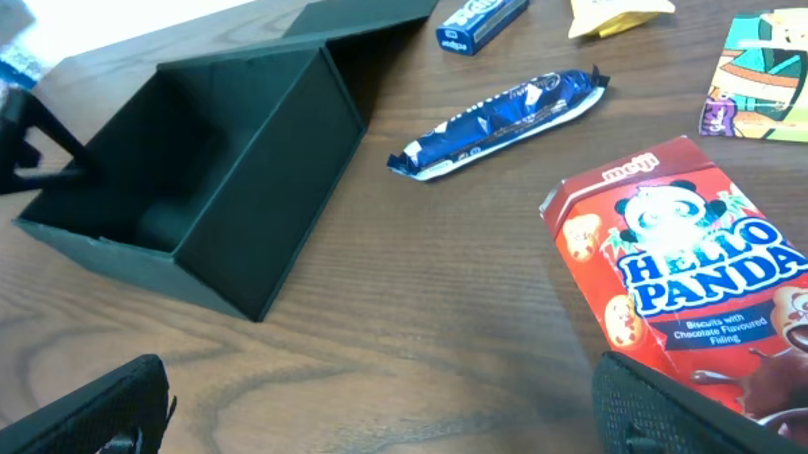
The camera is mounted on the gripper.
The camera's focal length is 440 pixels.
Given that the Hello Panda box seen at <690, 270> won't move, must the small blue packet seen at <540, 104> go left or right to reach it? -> Right
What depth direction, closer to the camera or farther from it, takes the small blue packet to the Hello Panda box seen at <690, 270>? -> Closer
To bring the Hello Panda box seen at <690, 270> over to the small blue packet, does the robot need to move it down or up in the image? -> Up
